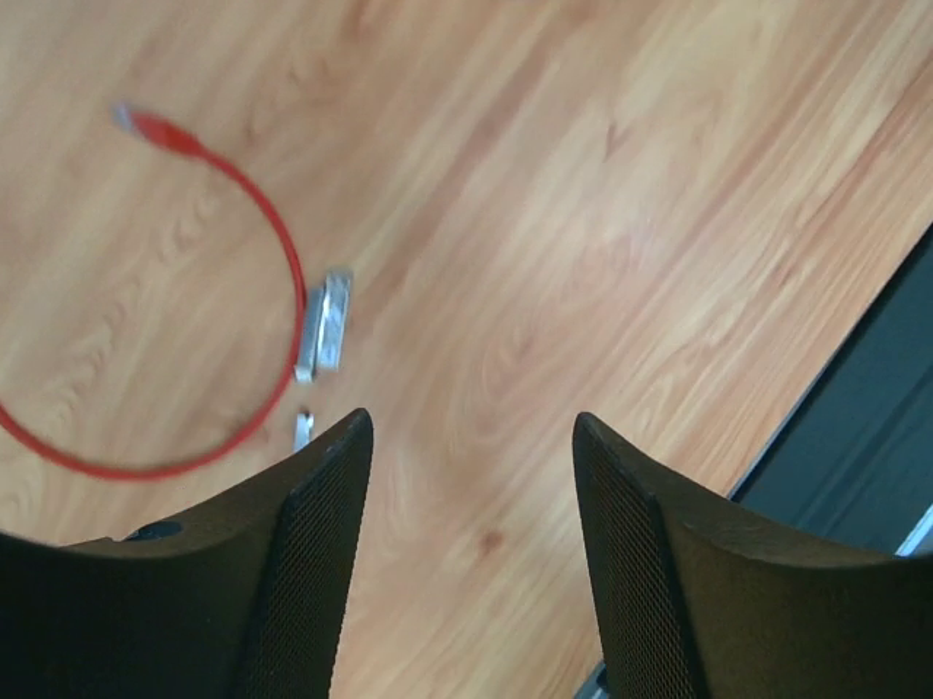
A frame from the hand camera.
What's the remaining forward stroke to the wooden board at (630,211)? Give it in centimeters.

around 21.1 centimeters

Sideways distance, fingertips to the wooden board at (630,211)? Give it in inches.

3.7 inches to the right

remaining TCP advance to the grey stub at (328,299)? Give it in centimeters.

around 15.7 centimeters

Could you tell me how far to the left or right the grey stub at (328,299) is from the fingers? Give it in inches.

3.4 inches to the left

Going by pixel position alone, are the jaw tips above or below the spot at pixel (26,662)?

above

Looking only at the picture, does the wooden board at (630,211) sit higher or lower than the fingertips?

higher

